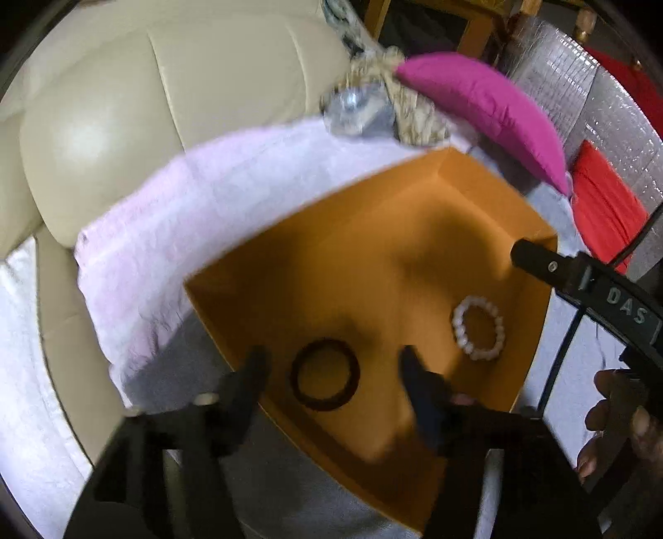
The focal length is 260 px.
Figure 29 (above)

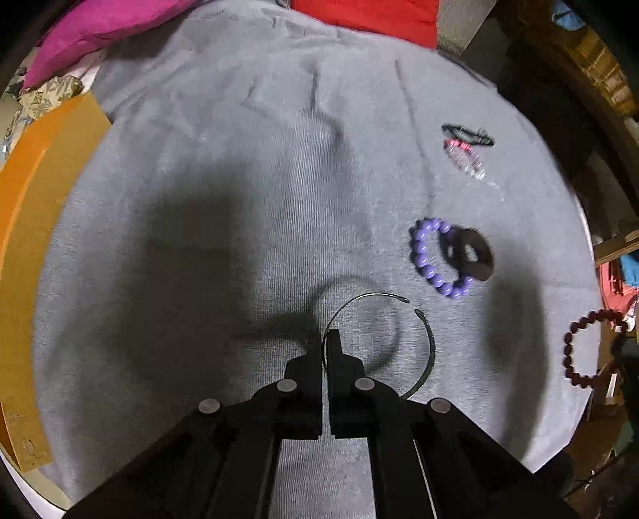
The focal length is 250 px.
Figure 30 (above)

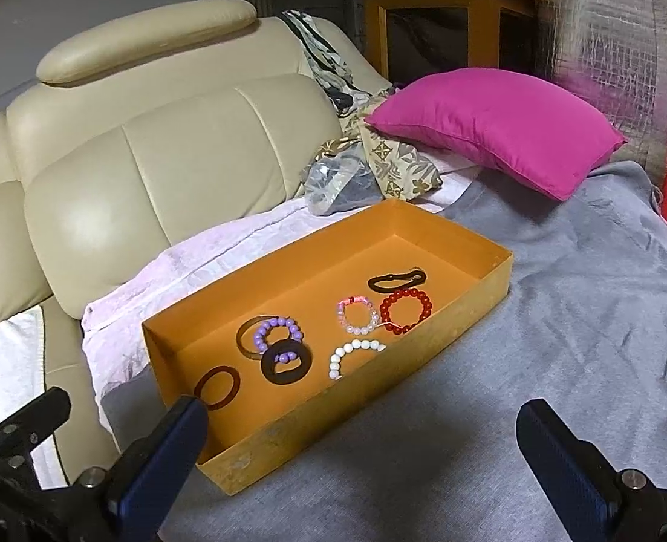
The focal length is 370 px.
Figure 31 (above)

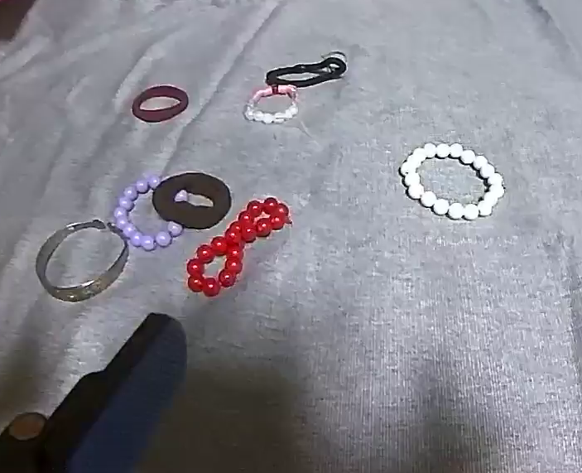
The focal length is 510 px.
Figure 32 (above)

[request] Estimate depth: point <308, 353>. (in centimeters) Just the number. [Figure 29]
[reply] 17.4
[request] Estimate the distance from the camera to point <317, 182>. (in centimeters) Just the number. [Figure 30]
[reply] 16.7
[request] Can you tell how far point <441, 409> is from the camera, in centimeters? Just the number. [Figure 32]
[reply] 20.7
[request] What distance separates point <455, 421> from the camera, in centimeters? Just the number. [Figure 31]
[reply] 28.4
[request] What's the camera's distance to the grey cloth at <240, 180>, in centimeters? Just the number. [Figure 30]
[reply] 16.0
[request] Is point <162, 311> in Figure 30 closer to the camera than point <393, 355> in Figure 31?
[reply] yes
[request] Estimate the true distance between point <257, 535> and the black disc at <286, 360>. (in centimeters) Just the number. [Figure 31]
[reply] 17.1
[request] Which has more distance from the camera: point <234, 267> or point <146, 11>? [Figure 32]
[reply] point <146, 11>
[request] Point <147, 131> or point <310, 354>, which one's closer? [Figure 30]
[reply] point <310, 354>
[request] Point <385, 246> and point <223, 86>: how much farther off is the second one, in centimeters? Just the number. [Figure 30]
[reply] 3.0
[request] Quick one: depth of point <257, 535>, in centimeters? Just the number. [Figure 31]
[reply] 22.8
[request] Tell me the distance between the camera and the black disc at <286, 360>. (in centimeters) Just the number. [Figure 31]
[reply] 35.7
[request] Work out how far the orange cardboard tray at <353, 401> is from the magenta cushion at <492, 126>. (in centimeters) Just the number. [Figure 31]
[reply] 42.8
